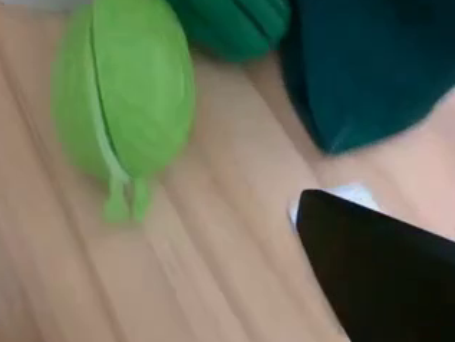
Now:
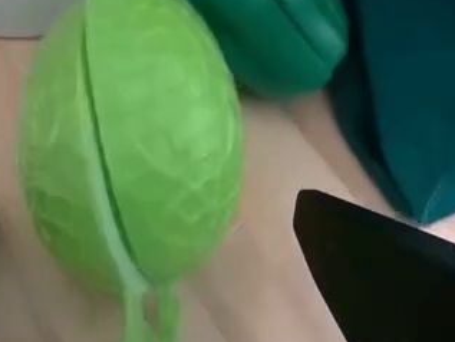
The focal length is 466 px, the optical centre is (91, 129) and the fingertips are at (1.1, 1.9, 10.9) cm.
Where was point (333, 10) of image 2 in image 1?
[279, 3]
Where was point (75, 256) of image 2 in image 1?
[80, 153]
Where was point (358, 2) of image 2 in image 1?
out of view
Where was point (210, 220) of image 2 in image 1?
[169, 139]
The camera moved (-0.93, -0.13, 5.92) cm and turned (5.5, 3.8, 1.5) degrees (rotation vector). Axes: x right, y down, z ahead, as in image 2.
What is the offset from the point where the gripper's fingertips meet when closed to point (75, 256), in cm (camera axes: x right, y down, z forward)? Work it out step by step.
In image 1: (80, 153)
Lens distortion: small
Without the rotation = (80, 153) rotated by (-5.5, -3.8, -1.5) degrees = (50, 199)
Disparity in y = 199 - 256 = -57 px
Pixels from centre = 199 - 129 = 70 px
Depth = (focal length * move down - pixels from centre * move ahead) / disparity = (466 * (-0.13) - 70 * 5.92) / (-57) = (-60.58 - 414.4) / (-57) = -474.98 / (-57) = 8.3 cm
Right of the camera = (x - centre x) * depth / focal length = (75 - 91) * 8.3 / 466 = -0.3 cm
Down from the camera = (y - centre y) * depth / focal length = (256 - 129) * 8.3 / 466 = 2.3 cm
Offset = (right, down, depth) - fingertips = (-0.3, 2.3, 8.3) - (1.1, 1.9, 10.9) = (-1.4, 0.4, -2.6) cm
Is that point where the fingertips would close? maybe
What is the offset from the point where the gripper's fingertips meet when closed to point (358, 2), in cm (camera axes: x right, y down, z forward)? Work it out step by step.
In image 1: out of view, so can't triangulate
Estimated depth ≈ 13.1 cm
Right of the camera = (x - centre x) * depth / focal length = (358 - 91) * 13.1 / 466 = 7.5 cm
Down from the camera = (y - centre y) * depth / focal length = (2 - 129) * 13.1 / 466 = -3.6 cm
Offset = (right, down, depth) - fingertips = (7.5, -3.6, 13.1) - (1.1, 1.9, 10.9) = (6.4, -5.5, 2.2) cm
Is that point where the fingertips would close? no
